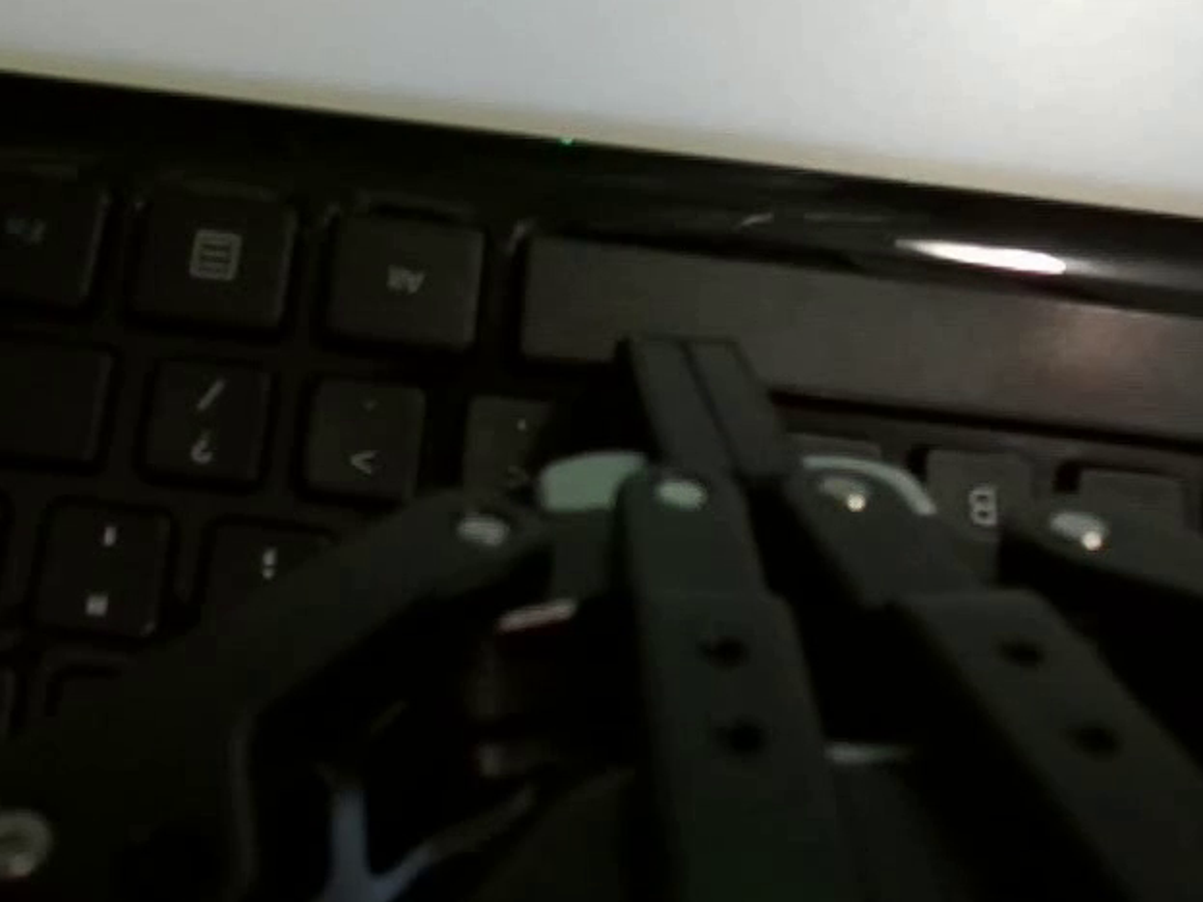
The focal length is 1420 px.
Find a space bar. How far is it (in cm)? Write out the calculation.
Pixel: (997, 354)
Opposite edges: (952, 415), (967, 288)
Apparent span = √((967 − 952)² + (415 − 288)²) = 128 px
Actual span ≈ 1.7 cm
Distance = focal length × actual span ÷ apparent span = 1420 × 1.7 ÷ 128 = 18.9 cm
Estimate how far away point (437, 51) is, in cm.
20.3
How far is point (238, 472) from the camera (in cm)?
16.8
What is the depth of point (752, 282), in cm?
18.0
